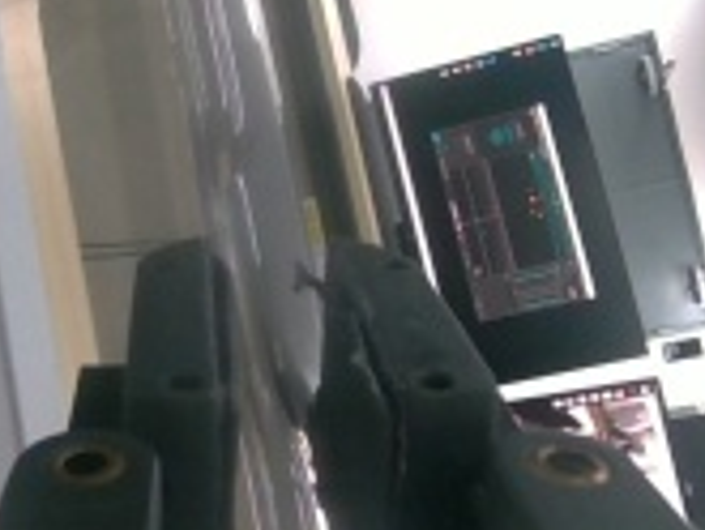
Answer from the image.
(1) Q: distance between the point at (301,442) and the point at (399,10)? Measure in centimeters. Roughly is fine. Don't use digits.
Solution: Four hundred twenty-nine centimetres.
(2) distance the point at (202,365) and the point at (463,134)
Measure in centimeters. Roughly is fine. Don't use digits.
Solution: One hundred seventy-four centimetres.
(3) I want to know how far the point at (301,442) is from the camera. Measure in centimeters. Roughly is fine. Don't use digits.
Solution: Nine centimetres.
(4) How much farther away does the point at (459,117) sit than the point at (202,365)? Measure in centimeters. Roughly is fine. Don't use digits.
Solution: One hundred seventy-one centimetres.
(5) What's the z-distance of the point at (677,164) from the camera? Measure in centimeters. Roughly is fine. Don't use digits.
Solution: Four hundred ten centimetres.
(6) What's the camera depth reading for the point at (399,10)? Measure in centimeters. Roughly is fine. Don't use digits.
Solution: Four hundred twenty-two centimetres.
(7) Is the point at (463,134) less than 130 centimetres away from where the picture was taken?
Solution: No.
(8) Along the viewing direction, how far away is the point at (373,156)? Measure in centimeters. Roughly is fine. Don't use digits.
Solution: One hundred seventy-four centimetres.
